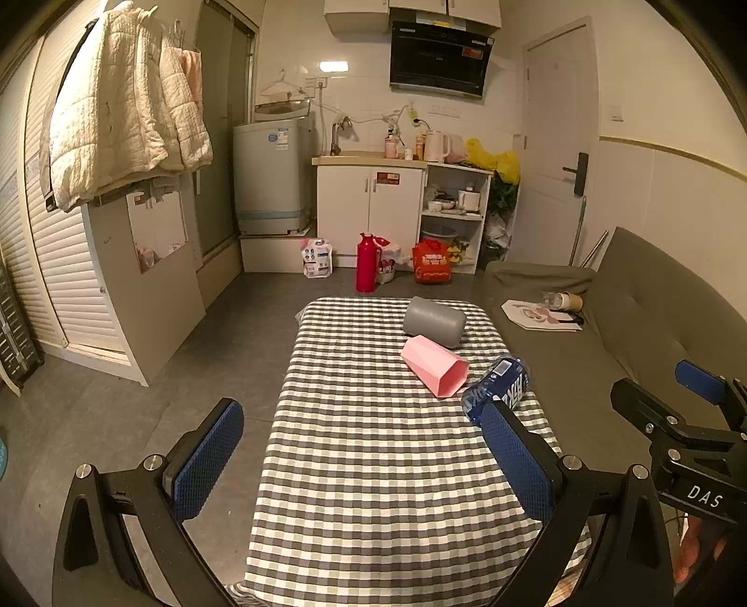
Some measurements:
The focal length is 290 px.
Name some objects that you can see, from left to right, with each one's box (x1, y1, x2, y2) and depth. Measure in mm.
1. white washing machine: [233, 104, 313, 235], 1689 mm
2. red thermos: [356, 233, 381, 293], 1642 mm
3. pink cup: [401, 335, 469, 398], 379 mm
4. gray cylindrical container: [402, 296, 466, 348], 482 mm
5. red bag: [412, 239, 451, 283], 1841 mm
6. white electric kettle: [424, 131, 451, 163], 1704 mm
7. blue can: [461, 356, 529, 427], 350 mm
8. yellow plastic bag: [466, 138, 520, 184], 1711 mm

